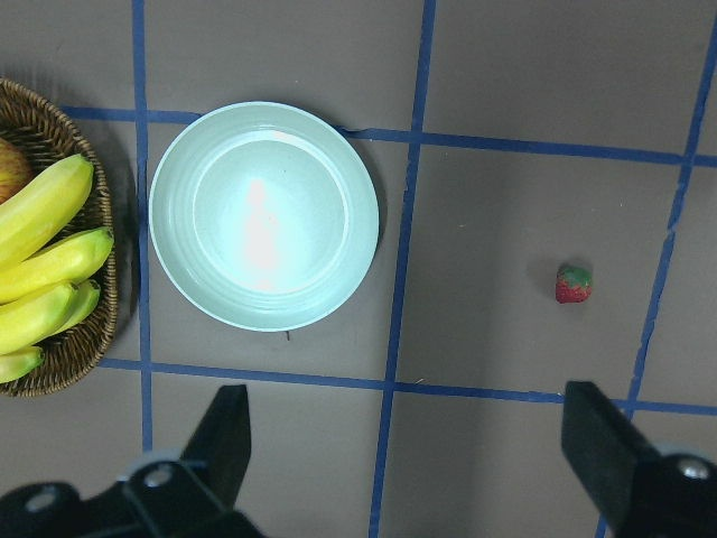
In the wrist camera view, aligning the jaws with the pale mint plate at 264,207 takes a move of 0.109 m to the left and 0.027 m up.
